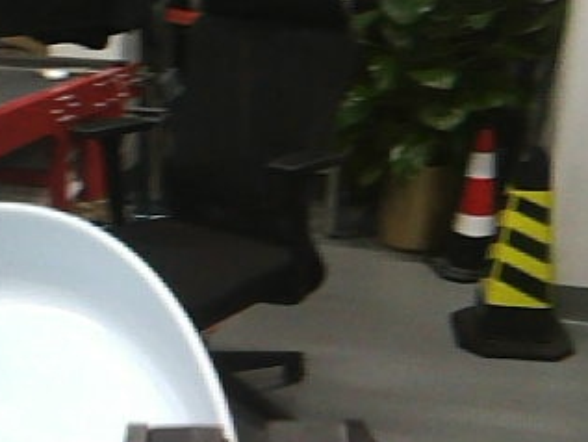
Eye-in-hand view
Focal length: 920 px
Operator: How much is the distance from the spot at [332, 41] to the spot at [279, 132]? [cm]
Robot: approx 23.7 centimeters
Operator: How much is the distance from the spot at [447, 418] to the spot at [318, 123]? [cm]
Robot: approx 80.4 centimeters
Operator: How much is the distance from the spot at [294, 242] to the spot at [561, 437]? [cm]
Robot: approx 78.7 centimeters
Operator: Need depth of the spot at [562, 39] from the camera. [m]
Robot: Depth: 2.928 meters.
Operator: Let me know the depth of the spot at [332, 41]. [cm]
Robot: The camera is 207.5 centimeters from the spot at [332, 41].
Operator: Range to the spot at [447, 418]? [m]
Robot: I'd say 2.285 meters.
